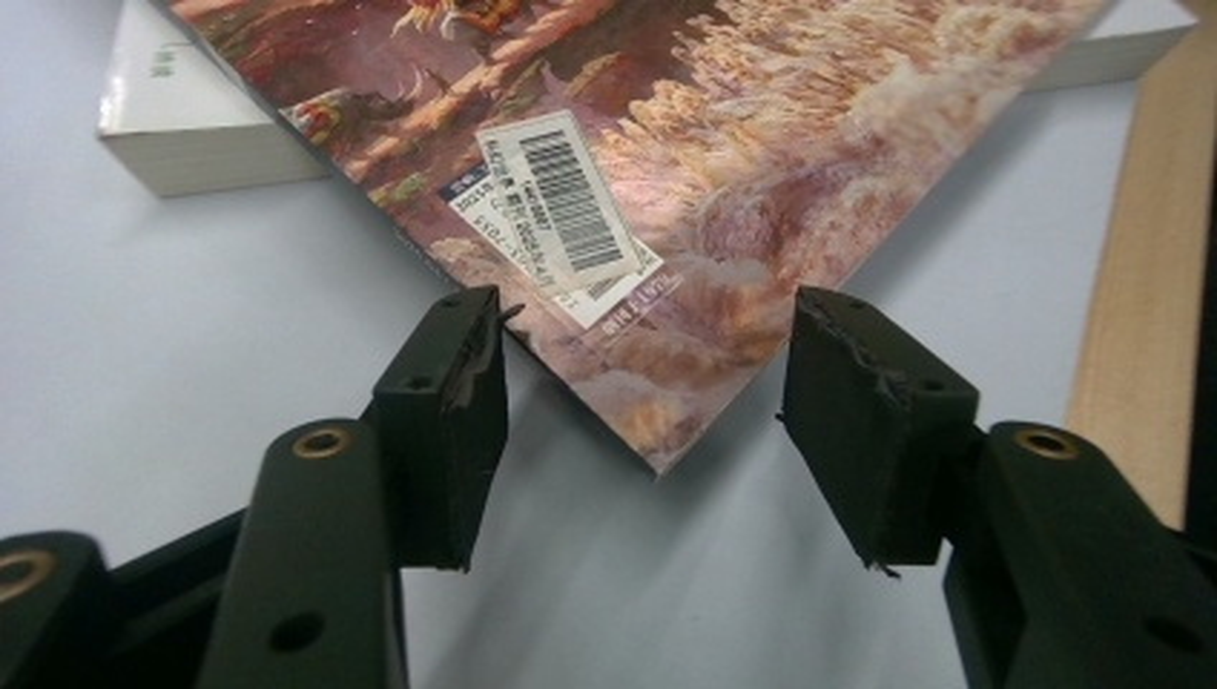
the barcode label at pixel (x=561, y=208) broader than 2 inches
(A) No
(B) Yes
(A)
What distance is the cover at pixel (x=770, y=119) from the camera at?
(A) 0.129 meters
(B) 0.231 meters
(A)
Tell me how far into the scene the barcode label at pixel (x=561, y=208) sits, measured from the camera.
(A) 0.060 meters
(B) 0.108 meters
(B)
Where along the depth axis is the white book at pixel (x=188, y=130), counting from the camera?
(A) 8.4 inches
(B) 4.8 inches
(B)
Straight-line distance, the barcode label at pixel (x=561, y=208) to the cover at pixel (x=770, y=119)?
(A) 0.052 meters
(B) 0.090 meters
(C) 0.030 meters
(A)
